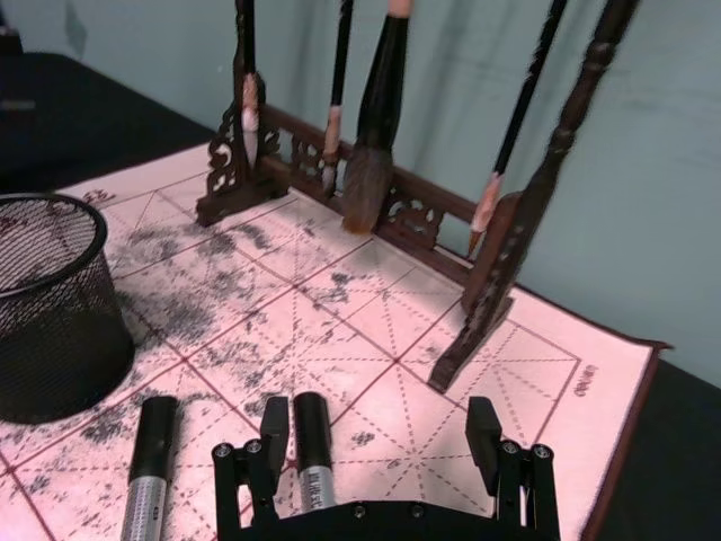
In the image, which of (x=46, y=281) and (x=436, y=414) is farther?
(x=436, y=414)

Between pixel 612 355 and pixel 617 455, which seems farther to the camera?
pixel 612 355

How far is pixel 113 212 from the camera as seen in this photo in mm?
393

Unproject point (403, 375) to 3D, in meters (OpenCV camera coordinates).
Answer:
(0.028, 0.070, 0.298)

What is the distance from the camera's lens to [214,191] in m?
0.388

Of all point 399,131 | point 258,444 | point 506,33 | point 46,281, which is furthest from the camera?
point 399,131

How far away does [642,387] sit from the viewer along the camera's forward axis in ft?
1.020

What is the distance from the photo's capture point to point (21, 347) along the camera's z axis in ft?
0.679

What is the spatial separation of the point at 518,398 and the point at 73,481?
262 mm

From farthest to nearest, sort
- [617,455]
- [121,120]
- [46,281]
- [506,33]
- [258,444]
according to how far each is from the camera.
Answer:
[121,120]
[506,33]
[617,455]
[46,281]
[258,444]

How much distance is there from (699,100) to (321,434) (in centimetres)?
30.5

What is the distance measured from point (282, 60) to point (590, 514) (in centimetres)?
45.8

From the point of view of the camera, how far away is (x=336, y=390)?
283mm

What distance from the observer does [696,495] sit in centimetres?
25.7

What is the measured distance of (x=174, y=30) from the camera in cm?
51.5

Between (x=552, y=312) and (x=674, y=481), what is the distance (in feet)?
0.466

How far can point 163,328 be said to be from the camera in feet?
0.991

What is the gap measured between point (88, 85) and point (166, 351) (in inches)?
19.55

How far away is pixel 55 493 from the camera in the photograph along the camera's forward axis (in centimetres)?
21.5

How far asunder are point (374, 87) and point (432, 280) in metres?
0.175

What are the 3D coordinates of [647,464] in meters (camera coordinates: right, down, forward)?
(0.175, 0.118, 0.268)

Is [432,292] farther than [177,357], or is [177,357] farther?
[432,292]

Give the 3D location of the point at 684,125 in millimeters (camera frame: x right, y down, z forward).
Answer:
(208, -94, 282)
